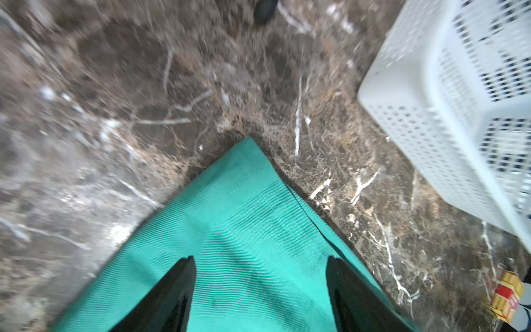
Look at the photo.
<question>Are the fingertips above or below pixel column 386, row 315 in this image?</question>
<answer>above</answer>
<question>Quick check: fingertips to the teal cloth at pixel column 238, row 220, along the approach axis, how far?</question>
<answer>0.079 meters</answer>
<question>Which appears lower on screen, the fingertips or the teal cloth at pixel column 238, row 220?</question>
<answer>the fingertips</answer>
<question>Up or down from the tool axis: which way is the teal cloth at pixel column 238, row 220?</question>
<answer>down</answer>
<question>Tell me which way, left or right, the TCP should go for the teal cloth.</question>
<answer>left</answer>
